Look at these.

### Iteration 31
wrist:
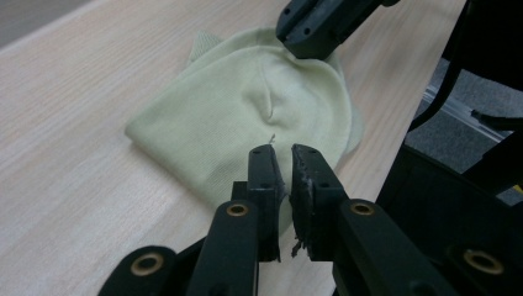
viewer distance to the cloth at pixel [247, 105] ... 11 centimetres.
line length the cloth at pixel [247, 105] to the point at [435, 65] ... 16 centimetres.
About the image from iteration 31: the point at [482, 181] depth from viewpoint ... 40 centimetres.
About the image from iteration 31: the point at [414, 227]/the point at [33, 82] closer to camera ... The point at [33, 82].

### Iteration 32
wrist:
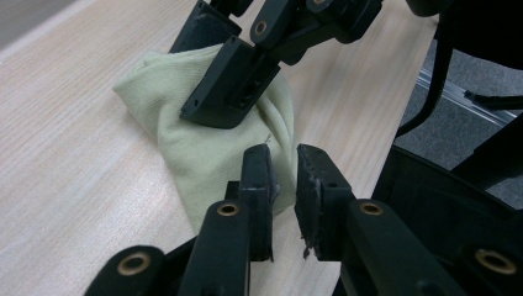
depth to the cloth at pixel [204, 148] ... 11 centimetres.
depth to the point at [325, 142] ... 14 centimetres.
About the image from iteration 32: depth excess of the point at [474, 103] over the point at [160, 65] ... 89 centimetres.
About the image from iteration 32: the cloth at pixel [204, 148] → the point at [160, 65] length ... 4 centimetres.
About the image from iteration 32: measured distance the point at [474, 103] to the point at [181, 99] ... 123 centimetres.
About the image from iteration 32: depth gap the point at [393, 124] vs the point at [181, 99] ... 4 centimetres.
